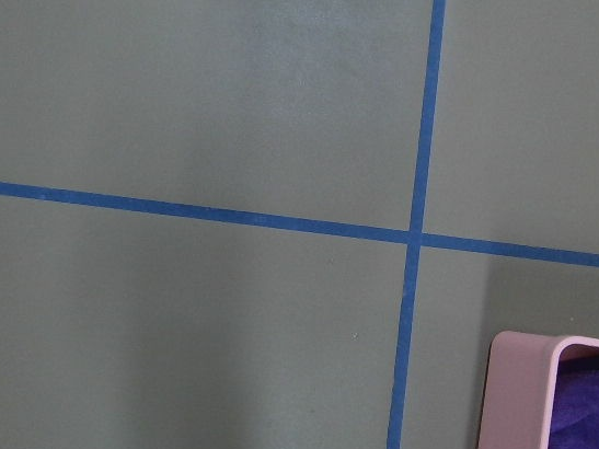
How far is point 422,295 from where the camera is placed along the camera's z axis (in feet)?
1.29

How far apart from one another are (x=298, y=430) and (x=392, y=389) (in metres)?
0.08

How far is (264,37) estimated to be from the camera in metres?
0.40

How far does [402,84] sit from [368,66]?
0.03m

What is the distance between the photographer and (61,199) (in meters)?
0.39

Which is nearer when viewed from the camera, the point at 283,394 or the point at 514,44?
the point at 283,394

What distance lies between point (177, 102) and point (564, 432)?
14.71 inches

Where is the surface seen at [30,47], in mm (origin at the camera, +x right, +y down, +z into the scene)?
(-214, -140, 394)

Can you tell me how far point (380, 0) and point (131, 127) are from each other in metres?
0.22

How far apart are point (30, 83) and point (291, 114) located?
0.21 m

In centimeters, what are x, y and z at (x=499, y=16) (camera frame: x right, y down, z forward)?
(16.1, -16.7, 41.3)

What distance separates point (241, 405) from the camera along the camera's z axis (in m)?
0.38

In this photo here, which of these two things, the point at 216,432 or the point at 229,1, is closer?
the point at 216,432

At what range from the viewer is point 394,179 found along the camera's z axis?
0.40 meters

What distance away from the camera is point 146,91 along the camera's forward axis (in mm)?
395

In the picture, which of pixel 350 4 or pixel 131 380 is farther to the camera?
pixel 350 4

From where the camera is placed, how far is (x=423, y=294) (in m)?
0.39

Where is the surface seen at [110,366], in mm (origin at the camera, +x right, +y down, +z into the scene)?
(-143, 107, 377)

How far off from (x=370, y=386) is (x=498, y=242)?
14.8 centimetres

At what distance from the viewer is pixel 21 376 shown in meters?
0.37

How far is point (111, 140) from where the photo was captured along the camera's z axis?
391mm
